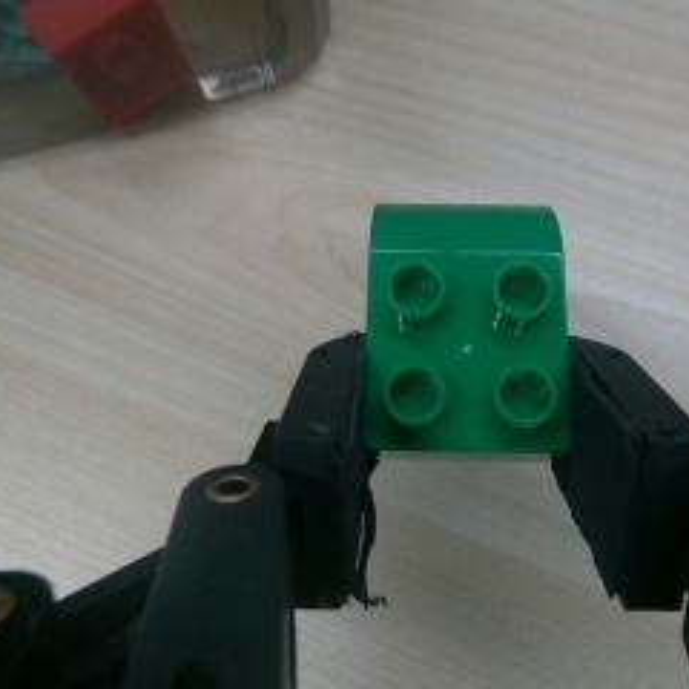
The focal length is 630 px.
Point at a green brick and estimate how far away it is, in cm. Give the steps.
Pixel: (463, 328)
Edges: (466, 205), (466, 452)
Span in pixels = 452 - 205 = 247 px
True span ~ 4.1 cm
Distance from the camera = focal length * true span / span in pixels = 630 * 4.1 / 247 = 10.5 cm
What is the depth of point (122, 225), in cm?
18.4
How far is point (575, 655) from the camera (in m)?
0.143
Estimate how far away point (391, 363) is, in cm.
9.7
